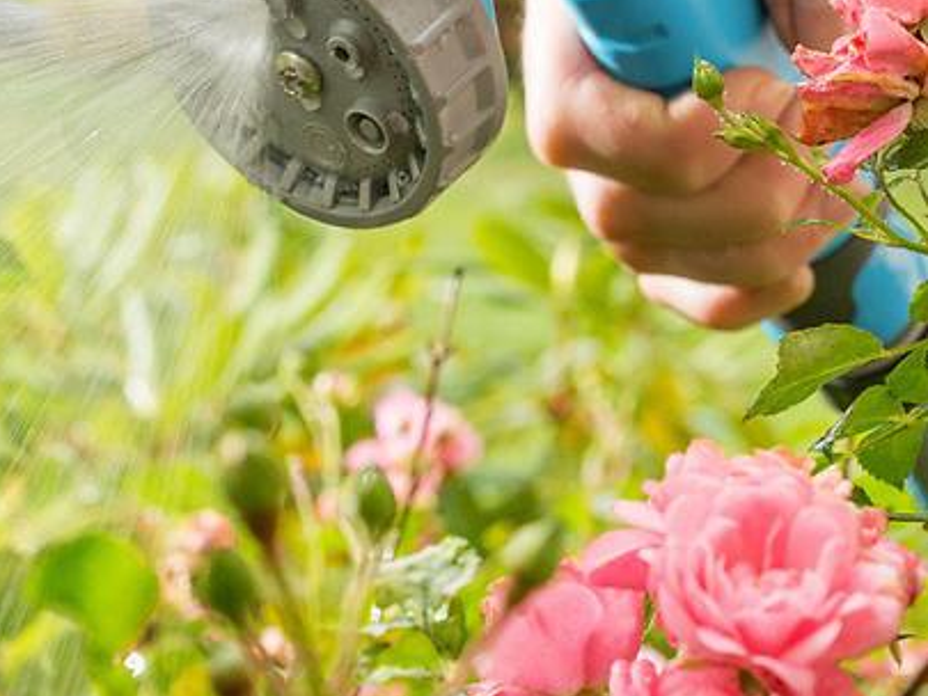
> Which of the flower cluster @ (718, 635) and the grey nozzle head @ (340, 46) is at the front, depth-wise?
the flower cluster
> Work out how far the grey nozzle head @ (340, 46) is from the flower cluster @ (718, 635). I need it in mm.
around 144mm
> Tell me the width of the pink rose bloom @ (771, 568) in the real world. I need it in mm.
around 42mm
